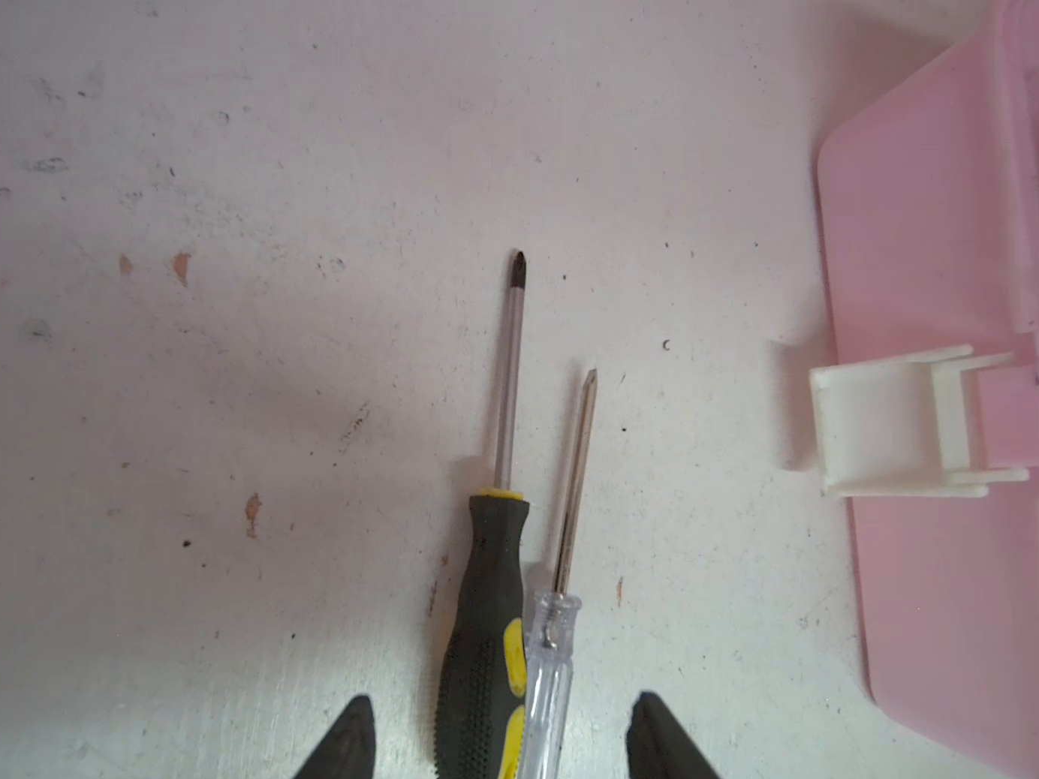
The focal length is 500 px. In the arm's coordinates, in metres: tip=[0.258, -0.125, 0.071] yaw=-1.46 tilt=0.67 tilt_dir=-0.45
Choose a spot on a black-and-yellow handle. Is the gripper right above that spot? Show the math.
Black-and-yellow handle: pixel (480, 663)
Where the gripper would land: (412, 640)
Offset right in the picture ~ 0.014 m
Offset up in the picture ~ -0.002 m
Picture right, in the arm's axes = (cos(yaw), sin(yaw)) = (cos(-1.46), sin(-1.46)) = (0.111, -0.994)
Picture up, in the arm's axes = (-sin(yaw), cos(yaw)) = (0.994, 0.111)
Move = offset right * picture right + offset up * picture up = 0.014 * (0.111, -0.994) + (-0.002) * (0.994, 0.111) = (0.000, -0.014) m
New position = tip + move = (0.258, -0.125) + (0.000, -0.014) = (0.258, -0.139) m
Length of the move = sqrt(0.000**2 + (-0.014)**2) = 0.014 m
Lined up (within 0.02 m)? 0.014 < 0.02, so yes
